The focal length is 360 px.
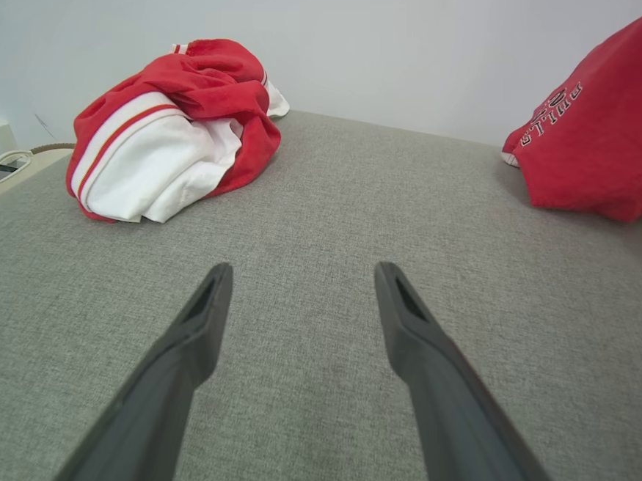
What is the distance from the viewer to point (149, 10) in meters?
0.58

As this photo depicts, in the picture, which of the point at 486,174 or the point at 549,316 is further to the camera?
the point at 486,174

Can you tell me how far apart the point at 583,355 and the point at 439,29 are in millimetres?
517

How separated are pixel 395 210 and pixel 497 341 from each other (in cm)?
11.2

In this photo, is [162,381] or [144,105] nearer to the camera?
[162,381]

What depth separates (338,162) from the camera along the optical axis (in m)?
0.31

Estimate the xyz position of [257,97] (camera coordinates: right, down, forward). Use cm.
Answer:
(-4.7, -10.5, 26.5)

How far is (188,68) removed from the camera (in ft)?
0.88

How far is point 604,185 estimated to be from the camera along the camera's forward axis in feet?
0.82

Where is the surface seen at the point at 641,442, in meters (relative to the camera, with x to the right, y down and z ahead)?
(0.145, 0.091, 0.154)

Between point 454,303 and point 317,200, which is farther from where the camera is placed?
point 317,200

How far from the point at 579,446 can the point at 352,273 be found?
0.13 m

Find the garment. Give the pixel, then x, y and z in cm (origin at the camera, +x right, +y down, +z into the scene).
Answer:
(637,117), at (19.8, -7.7, 22.8)

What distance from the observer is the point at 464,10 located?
0.53 metres

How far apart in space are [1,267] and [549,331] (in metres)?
0.31

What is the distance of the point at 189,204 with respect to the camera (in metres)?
0.24

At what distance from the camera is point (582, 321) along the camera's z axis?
0.20 m

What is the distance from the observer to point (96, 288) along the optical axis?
0.600 ft
